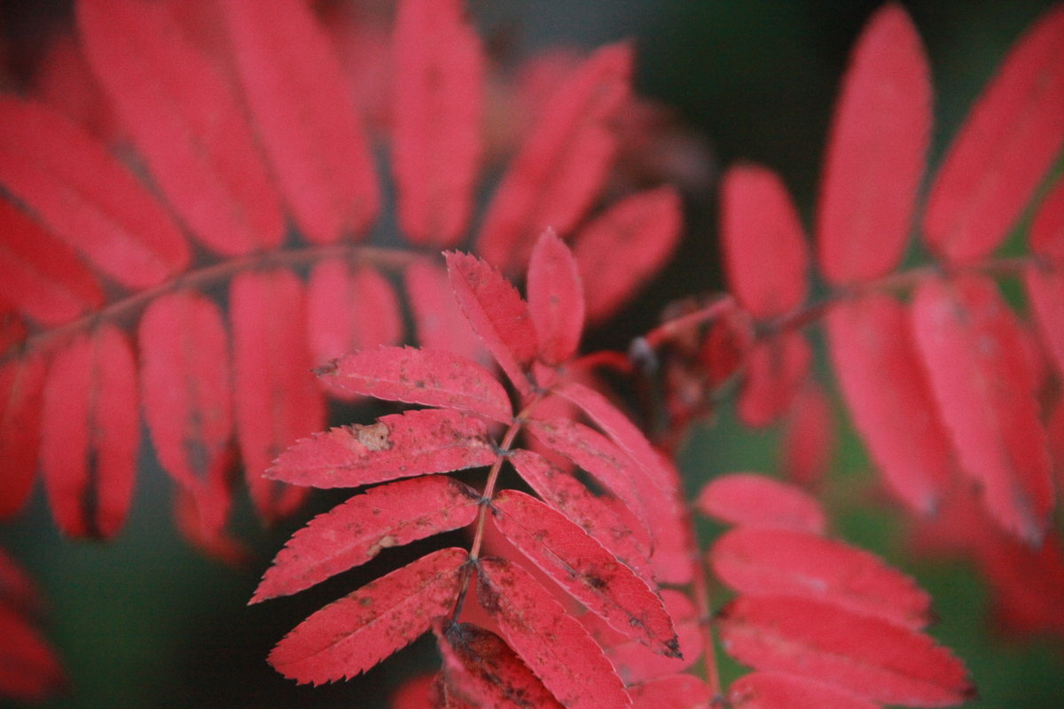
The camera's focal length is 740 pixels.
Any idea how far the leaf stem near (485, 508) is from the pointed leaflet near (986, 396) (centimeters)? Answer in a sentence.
The leaf stem near (485, 508) and the pointed leaflet near (986, 396) sit about 10.0 centimeters from each other.

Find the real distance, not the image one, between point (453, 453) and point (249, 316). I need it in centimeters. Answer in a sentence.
A string stretched from point (453, 453) to point (249, 316) would measure 5.7 centimeters.

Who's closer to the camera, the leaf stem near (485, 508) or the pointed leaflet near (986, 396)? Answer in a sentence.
Out of the leaf stem near (485, 508) and the pointed leaflet near (986, 396), closest to the camera is the leaf stem.

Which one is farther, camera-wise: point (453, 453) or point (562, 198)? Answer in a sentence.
Ranking point (453, 453) and point (562, 198) by depth, the farther comes out as point (562, 198).

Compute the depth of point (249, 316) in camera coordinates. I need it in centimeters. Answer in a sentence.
Judging by eye, point (249, 316) is 13.7 centimeters from the camera.

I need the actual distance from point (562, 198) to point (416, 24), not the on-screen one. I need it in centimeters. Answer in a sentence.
The vector from point (562, 198) to point (416, 24) has a length of 4.3 centimeters.

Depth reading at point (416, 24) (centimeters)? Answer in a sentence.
The picture puts point (416, 24) at a depth of 13.6 centimeters.

